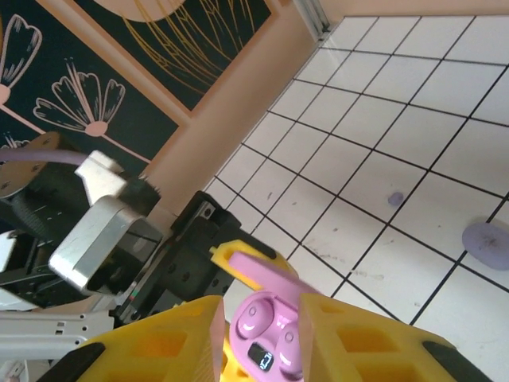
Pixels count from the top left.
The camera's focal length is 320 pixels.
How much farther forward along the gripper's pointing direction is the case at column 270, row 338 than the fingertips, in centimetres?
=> 3.8 centimetres
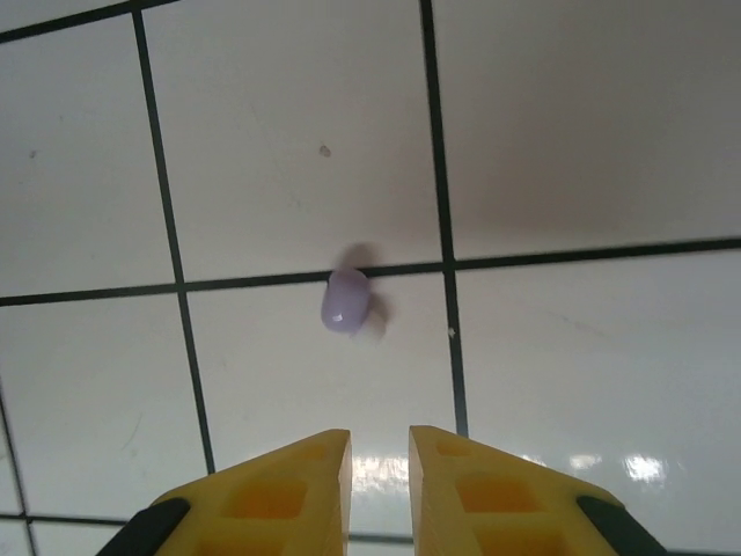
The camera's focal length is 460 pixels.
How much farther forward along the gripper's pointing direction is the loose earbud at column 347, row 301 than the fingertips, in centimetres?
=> 5.8 centimetres
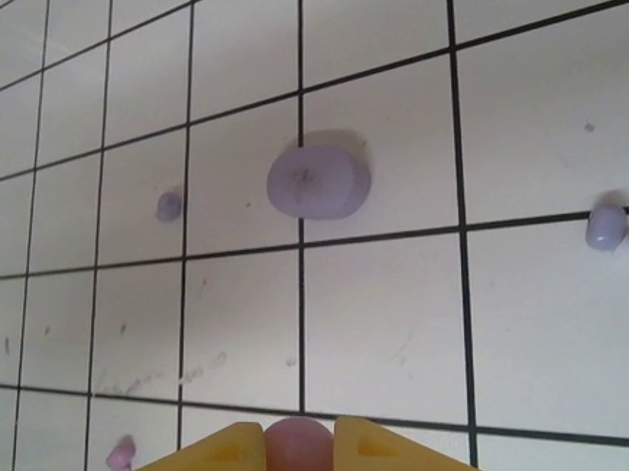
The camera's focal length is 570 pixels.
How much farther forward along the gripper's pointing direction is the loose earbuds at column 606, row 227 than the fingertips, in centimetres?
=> 15.6 centimetres
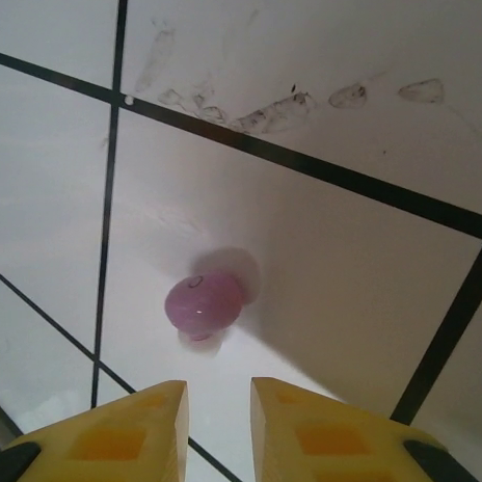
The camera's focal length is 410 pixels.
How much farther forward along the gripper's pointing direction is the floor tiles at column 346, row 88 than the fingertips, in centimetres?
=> 1.5 centimetres
